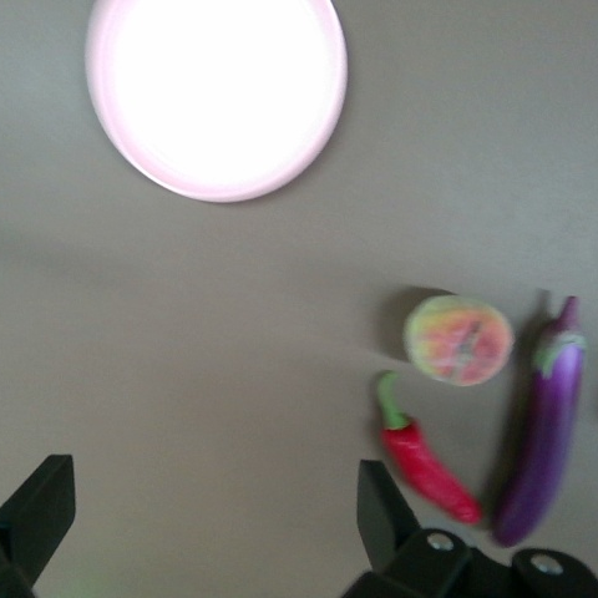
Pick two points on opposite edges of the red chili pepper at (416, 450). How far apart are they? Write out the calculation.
Actual size ≈ 14.8 cm
Edge pixels: (379, 392), (460, 519)
Size in the image = √((460 − 379)² + (519 − 392)²) = 151 px
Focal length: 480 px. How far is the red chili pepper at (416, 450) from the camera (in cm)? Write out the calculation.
Depth = focal length × actual size ÷ size in the image = 480 × 14.8 ÷ 151 = 47.0 cm
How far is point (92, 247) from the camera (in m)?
0.437
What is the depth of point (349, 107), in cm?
39.8
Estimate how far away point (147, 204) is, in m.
0.425
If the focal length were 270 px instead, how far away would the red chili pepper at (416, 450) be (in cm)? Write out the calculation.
Depth = focal length × actual size ÷ size in the image = 270 × 14.8 ÷ 151 = 26.5 cm
